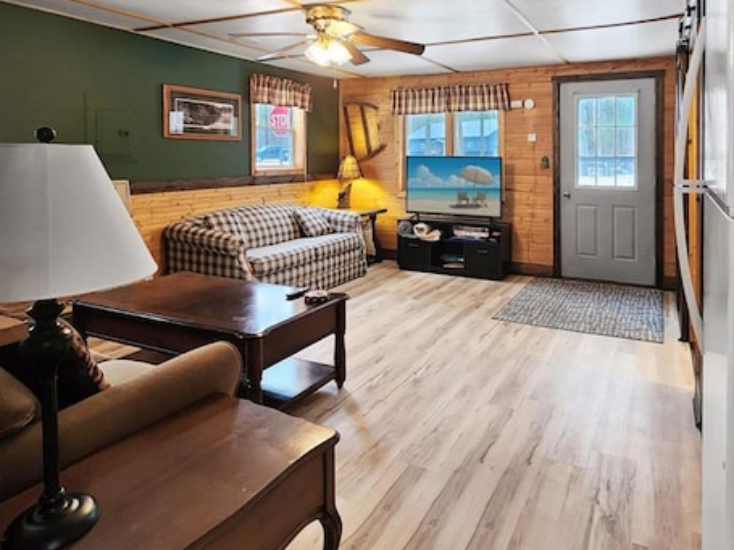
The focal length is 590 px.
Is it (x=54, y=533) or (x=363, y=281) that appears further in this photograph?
(x=363, y=281)

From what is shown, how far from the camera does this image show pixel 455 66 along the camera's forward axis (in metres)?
6.25

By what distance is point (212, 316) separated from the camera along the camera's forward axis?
9.88 feet

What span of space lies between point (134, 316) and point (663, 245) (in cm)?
488

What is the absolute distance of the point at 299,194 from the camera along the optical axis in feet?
23.0

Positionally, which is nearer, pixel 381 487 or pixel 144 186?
pixel 381 487

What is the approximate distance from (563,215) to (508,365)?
3.03 metres

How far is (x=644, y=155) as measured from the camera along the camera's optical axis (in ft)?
18.6

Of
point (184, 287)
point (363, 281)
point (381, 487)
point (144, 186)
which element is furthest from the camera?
point (363, 281)

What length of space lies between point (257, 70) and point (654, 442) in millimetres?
5326

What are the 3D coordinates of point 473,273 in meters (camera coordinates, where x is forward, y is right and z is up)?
(6.36, 1.18, 0.02)

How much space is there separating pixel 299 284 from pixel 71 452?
4032 millimetres

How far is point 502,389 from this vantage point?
3.32 metres

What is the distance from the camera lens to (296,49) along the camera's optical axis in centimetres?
536

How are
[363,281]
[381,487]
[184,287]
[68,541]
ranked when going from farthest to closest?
1. [363,281]
2. [184,287]
3. [381,487]
4. [68,541]

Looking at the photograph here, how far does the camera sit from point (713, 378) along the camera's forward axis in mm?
1223

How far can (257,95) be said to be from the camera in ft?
20.6

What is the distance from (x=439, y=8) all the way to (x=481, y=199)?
9.32 ft

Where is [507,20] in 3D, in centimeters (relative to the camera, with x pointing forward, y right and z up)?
(421, 103, 186)

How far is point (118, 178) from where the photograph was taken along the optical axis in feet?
16.5

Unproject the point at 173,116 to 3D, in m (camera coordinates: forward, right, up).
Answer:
(5.46, -1.72, 1.42)

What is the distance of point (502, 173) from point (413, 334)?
2.87 meters

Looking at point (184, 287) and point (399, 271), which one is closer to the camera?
point (184, 287)
